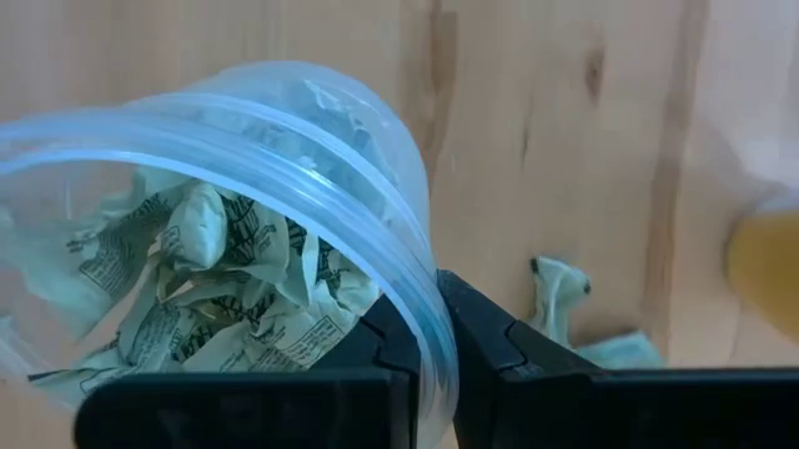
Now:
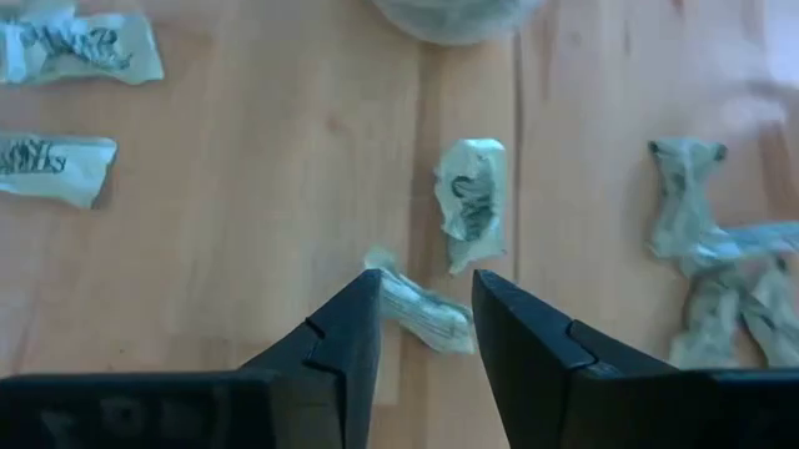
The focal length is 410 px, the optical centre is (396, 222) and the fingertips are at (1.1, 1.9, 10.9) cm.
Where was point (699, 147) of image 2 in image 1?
[570, 277]
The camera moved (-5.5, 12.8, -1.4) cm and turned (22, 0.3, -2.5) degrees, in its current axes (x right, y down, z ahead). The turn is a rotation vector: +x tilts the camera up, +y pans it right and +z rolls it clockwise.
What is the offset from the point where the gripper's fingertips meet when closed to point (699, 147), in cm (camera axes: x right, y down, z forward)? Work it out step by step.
In image 1: (570, 277)
Lens distortion: small
With the camera's turn undone = (570, 277) rotated by (-22, -0.3, 2.5) degrees = (586, 464)
Parallax in y = 464 - 147 = 317 px
Pixels from centre = 464 - 222 = 242 px
Depth = (focal length × move down - pixels from centre × move ahead) / parallax = (410 × 12.8 - 242 × (-1.4)) / 317 = (5248 - (-338.8)) / 317 = 5586.8 / 317 = 17.6 cm
Right of the camera ≈ 13.2 cm
Down from the camera ≈ -3.3 cm
From the fingertips = (right, down, depth) - fingertips = (13.2, -3.3, 17.6) - (1.1, 1.9, 10.9) = (12.1, -5.2, 6.7) cm
Would the fingertips close on that exact spot? no
